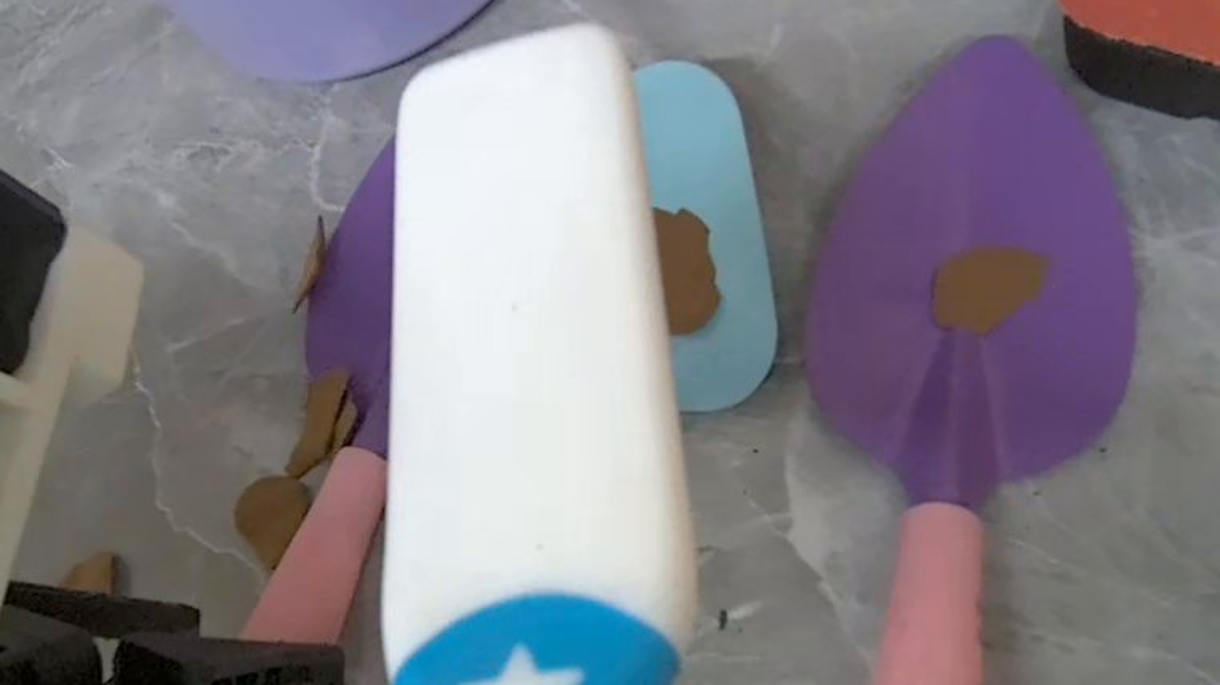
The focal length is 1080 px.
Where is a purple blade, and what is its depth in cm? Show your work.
Pixel: (987, 172)
Opposite edges: (842, 430), (1107, 165)
Size in pixels = √((1107 − 842)² + (430 − 165)²) = 375 px
True size ≈ 8.4 cm
Depth = focal length × true size ÷ size in pixels = 1080 × 8.4 ÷ 375 = 24.2 cm
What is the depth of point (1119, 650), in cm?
22.6
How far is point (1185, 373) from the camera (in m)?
0.241
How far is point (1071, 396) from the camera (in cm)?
24.4
